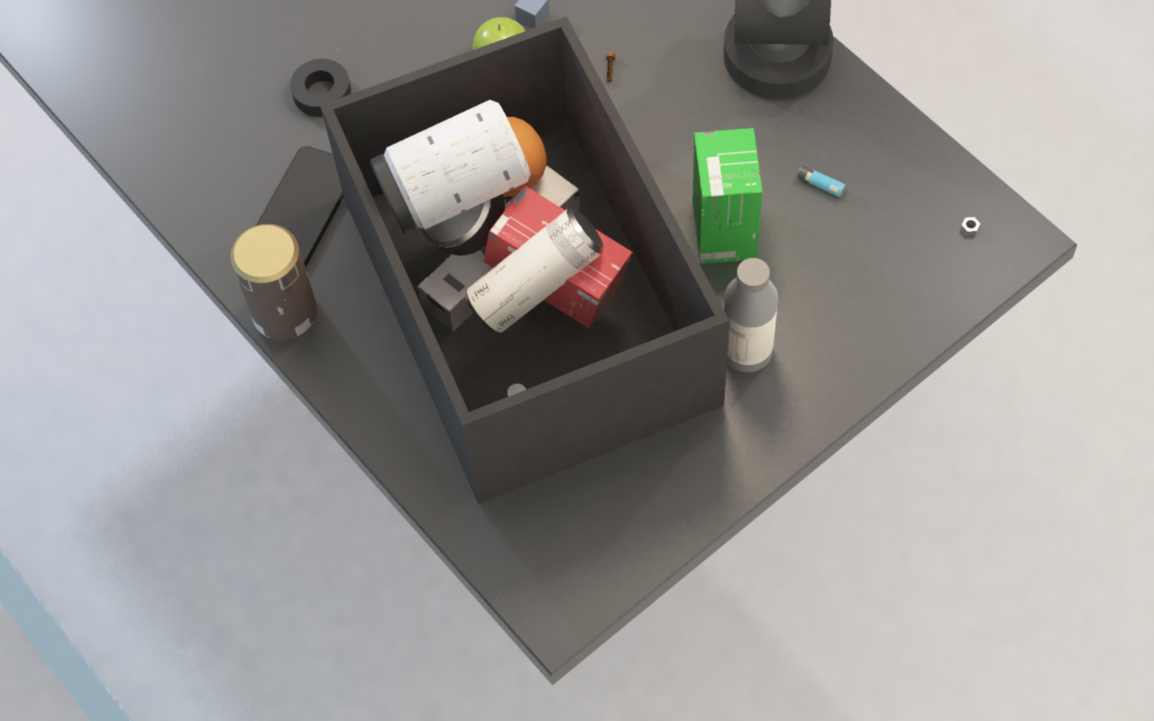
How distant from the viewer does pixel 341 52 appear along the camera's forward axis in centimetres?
213.1

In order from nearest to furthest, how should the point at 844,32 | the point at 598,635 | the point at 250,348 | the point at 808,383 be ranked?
the point at 598,635
the point at 808,383
the point at 250,348
the point at 844,32

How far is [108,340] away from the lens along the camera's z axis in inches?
111.58

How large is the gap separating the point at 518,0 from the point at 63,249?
108.2 centimetres

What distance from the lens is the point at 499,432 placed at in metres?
1.758

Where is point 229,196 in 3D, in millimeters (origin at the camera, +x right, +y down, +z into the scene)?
(-365, -172, 2047)

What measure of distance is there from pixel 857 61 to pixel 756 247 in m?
0.276

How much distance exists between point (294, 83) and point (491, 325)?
1.384ft

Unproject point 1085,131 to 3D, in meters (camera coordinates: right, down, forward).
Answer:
(0.770, -0.347, 2.943)

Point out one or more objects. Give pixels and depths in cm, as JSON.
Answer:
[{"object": "can", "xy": [534, 270], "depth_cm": 182.5}, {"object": "box", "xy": [727, 195], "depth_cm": 187.6}]

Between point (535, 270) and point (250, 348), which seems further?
point (250, 348)

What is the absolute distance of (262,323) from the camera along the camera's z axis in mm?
1933

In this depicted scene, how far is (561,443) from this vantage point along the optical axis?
1831 millimetres

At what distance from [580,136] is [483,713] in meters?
0.873

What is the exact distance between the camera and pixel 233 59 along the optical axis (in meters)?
2.132

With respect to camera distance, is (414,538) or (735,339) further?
(414,538)

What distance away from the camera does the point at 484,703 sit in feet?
8.372

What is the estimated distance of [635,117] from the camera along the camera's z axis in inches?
81.70
